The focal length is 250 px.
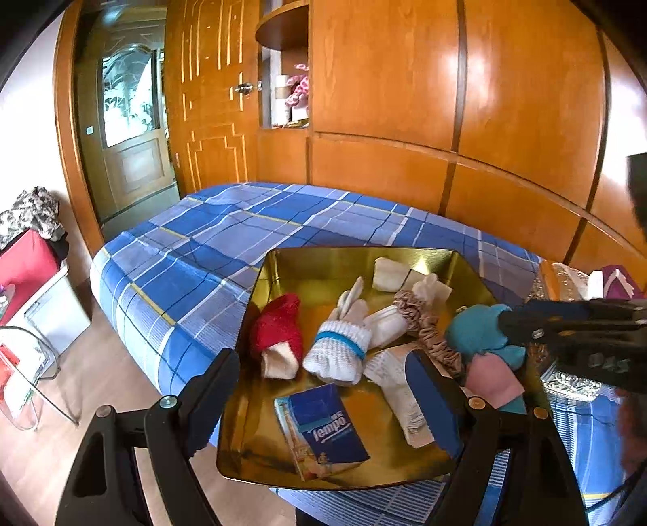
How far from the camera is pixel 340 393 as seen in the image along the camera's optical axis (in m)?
0.220

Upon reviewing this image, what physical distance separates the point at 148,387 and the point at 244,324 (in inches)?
31.46

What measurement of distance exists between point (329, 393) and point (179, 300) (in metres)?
0.256

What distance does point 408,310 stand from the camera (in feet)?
0.814

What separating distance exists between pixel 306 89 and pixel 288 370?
2.831 ft

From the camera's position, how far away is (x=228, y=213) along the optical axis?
0.542m

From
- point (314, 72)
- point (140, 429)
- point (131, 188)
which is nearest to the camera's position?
point (140, 429)

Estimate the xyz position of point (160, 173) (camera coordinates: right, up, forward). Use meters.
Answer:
(-2.284, 1.529, 2.724)

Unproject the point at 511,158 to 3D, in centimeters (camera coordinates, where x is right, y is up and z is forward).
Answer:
(42.3, 27.5, 37.8)

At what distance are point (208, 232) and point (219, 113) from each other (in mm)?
1131

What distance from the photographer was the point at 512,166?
387 mm

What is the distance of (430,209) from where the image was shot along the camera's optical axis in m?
0.567

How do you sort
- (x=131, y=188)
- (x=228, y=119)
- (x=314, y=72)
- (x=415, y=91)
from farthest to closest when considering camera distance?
(x=131, y=188) > (x=228, y=119) > (x=314, y=72) > (x=415, y=91)

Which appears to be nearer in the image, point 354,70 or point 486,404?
point 486,404

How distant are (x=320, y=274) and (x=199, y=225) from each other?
33.6 centimetres

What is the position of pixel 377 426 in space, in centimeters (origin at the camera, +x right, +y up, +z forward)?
(5.0, -13.0, 19.2)

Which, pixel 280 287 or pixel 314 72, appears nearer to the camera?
pixel 280 287

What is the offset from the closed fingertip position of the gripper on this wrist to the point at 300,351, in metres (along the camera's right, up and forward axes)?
(-0.019, -0.029, 0.090)

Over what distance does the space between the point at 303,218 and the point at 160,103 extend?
362.4 centimetres

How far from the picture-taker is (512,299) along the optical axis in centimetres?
31.2

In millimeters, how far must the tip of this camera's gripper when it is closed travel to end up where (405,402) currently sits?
105

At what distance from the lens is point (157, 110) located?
2.256m

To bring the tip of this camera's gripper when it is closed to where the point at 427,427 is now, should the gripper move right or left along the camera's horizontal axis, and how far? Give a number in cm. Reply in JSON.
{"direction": "right", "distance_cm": 8.0}

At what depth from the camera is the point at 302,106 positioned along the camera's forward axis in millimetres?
725

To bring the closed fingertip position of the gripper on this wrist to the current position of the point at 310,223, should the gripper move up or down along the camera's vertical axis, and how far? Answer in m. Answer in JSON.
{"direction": "up", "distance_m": 0.154}

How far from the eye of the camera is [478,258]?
1.313 ft
